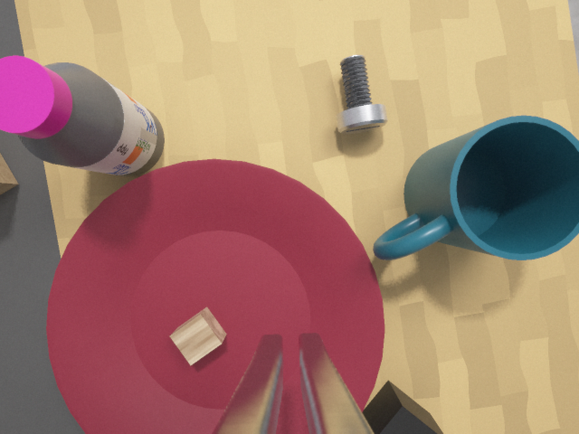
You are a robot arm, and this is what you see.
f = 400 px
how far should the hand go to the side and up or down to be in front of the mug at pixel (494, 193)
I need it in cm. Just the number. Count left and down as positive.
[-13.1, -6.4]

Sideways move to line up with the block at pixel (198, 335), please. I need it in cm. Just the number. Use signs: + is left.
+5.6

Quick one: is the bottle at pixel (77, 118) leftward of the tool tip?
yes

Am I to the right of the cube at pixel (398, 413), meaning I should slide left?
no

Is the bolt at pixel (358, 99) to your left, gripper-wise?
no

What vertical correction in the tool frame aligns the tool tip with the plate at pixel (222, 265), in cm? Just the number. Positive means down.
-1.7

